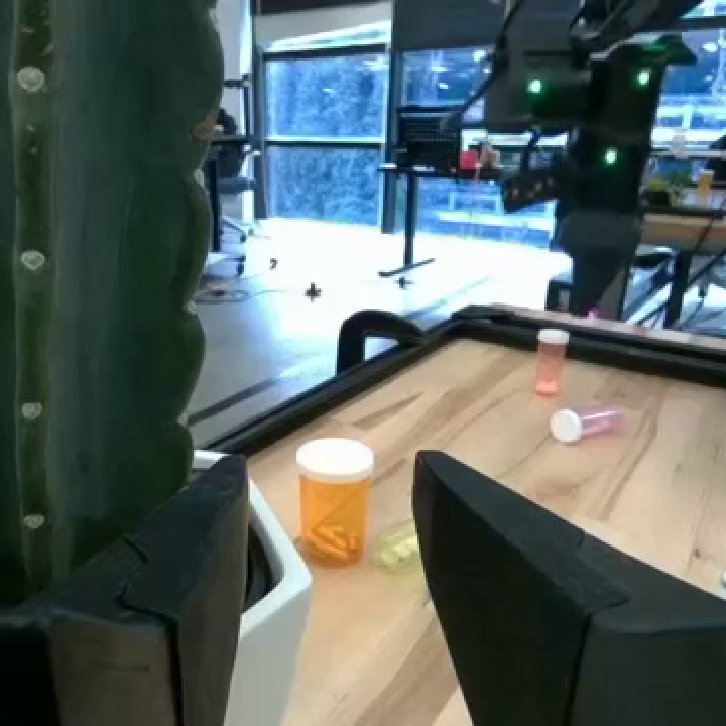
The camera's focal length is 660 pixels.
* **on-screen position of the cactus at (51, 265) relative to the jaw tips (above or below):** Above
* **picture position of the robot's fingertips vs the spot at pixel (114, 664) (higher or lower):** Higher
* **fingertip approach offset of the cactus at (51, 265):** 1 in
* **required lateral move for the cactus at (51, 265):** Left
